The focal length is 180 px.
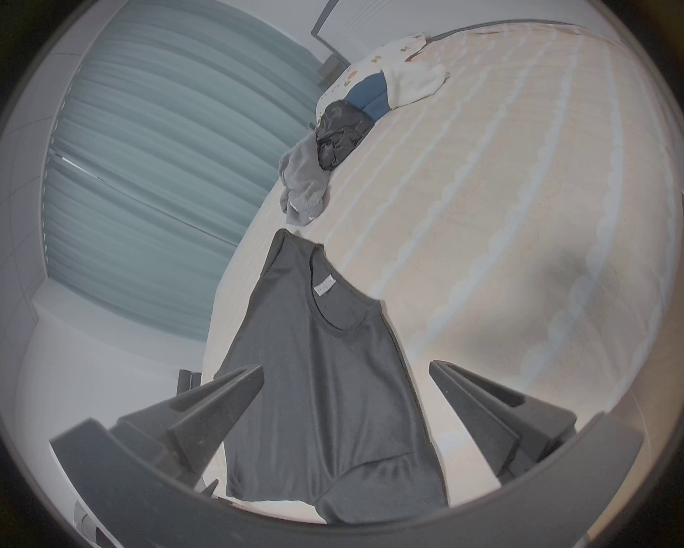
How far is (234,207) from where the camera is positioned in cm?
138.3

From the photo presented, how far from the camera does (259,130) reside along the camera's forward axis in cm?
110.4

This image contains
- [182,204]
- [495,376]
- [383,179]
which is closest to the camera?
[495,376]

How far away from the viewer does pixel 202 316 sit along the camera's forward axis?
1.899m

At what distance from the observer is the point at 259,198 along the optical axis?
4.677 feet

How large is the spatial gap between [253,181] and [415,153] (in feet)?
4.877

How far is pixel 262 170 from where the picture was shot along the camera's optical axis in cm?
129.9

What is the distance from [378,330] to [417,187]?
17.9cm

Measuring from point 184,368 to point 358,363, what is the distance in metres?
2.736

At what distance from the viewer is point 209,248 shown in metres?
1.492

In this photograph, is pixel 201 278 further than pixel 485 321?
Yes

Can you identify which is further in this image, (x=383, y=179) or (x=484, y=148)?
(x=383, y=179)

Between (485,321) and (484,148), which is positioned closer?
(485,321)

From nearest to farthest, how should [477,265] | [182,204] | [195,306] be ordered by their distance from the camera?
[477,265], [182,204], [195,306]

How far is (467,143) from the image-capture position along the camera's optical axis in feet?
0.556

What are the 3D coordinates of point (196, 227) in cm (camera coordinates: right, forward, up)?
(-127.0, 133.6, 41.4)

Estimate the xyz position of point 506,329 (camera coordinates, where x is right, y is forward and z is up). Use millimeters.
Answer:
(117, 100, -39)

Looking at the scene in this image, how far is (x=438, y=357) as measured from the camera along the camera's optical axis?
13.0cm

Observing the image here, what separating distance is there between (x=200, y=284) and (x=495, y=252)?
2.234 metres

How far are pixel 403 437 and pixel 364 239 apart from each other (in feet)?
0.732

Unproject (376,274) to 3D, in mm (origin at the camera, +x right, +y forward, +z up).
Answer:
(41, 211, -1)

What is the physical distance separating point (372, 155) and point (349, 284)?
26.6 centimetres

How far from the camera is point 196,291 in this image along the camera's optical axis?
66.41 inches
